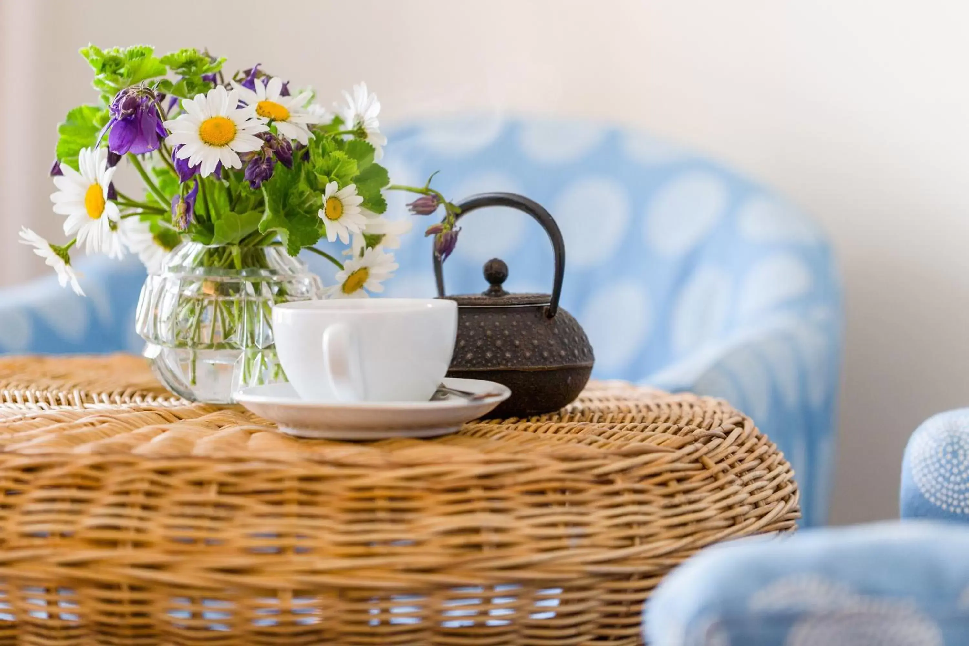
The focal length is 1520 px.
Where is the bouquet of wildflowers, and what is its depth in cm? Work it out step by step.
Pixel: (218, 168)
Opposite edges: (58, 147), (427, 194)
Apparent size = sqrt((427 - 58)**2 + (194 - 147)**2) = 372 px
Real size ~ 22.2 cm
Distance = focal length * real size / apparent size = 1520 * 22.2 / 372 = 90.7 cm
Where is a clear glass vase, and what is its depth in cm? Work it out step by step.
Pixel: (219, 316)
Opposite edges: (157, 374), (287, 254)
Apparent size = sqrt((287 - 157)**2 + (374 - 254)**2) = 177 px
Real size ~ 10.9 cm
Distance = focal length * real size / apparent size = 1520 * 10.9 / 177 = 93.6 cm
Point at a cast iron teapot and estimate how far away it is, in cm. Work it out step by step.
Pixel: (519, 328)
Opposite edges: (486, 193), (539, 413)
Apparent size = sqrt((539 - 486)**2 + (413 - 193)**2) = 226 px
Real size ~ 13.8 cm
Distance = focal length * real size / apparent size = 1520 * 13.8 / 226 = 92.8 cm
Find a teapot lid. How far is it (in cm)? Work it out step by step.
Pixel: (498, 292)
Opposite edges: (443, 296), (550, 296)
Apparent size = 550 - 443 = 107 px
Real size ~ 6.7 cm
Distance = focal length * real size / apparent size = 1520 * 6.7 / 107 = 95.2 cm
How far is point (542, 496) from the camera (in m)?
0.754
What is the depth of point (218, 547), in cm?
72.3
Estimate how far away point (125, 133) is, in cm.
86.4
